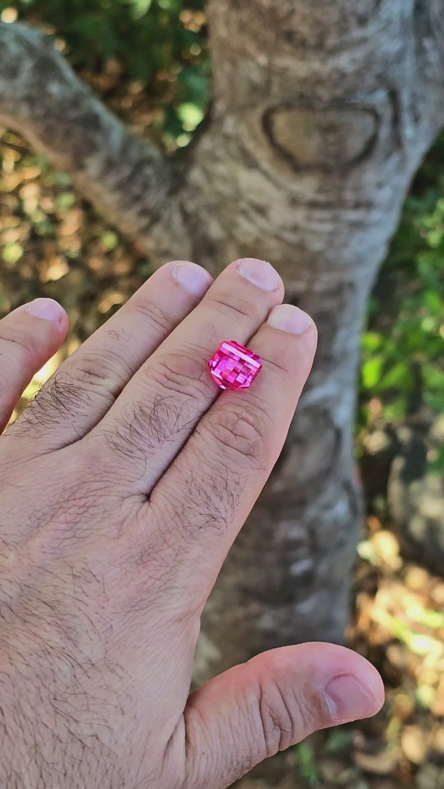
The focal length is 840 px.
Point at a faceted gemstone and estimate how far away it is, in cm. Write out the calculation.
Location: (234, 366)
Endpoints: (209, 360), (258, 372)
Apparent size = sqrt((258 - 209)**2 + (372 - 360)**2) = 50 px
Actual size ~ 1.3 cm
Depth = focal length * actual size / apparent size = 840 * 1.3 / 50 = 21.8 cm
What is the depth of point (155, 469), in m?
0.211
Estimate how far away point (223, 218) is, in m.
0.269
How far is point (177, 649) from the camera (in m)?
0.196
